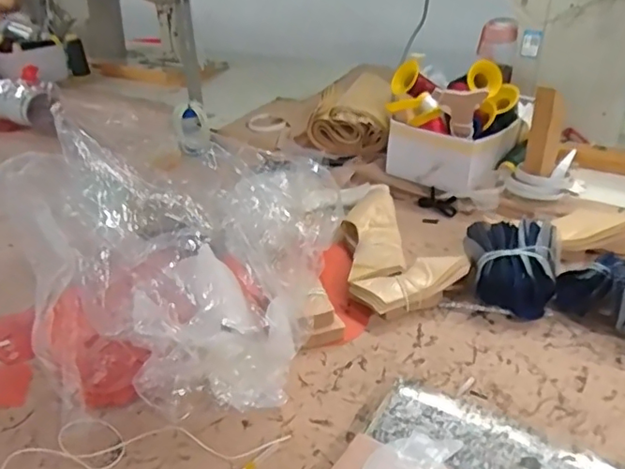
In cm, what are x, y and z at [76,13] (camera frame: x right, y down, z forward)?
(-64.6, -60.4, 151.8)

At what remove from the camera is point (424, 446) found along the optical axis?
1.634 feet

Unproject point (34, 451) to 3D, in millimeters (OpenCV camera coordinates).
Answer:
(-262, 204, 522)

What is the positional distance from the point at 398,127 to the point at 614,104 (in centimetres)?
38.4

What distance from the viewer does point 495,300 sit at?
0.66 m

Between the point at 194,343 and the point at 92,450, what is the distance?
5.71 inches

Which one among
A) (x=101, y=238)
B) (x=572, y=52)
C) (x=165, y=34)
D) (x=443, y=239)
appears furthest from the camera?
(x=165, y=34)

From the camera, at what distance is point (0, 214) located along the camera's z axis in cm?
86.4

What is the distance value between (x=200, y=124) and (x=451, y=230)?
0.52 metres

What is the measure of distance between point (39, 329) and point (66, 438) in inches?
5.64

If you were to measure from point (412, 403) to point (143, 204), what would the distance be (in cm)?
32.3

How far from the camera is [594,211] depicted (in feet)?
2.54

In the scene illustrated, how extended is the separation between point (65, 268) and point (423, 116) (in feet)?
1.84

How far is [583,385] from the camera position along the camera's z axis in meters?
0.57

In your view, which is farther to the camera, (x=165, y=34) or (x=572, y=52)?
(x=165, y=34)

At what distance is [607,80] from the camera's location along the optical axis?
0.94 m

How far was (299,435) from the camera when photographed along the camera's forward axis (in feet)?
1.76

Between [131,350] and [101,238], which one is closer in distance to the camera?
[101,238]

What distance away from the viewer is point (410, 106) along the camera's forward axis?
0.93 m

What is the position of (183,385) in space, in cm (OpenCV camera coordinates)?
(-13.0, 15.3, 56.0)

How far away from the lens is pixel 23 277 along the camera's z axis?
748 mm

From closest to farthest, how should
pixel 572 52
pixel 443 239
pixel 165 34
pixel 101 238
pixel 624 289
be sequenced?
1. pixel 101 238
2. pixel 624 289
3. pixel 443 239
4. pixel 572 52
5. pixel 165 34

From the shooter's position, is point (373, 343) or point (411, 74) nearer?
point (373, 343)
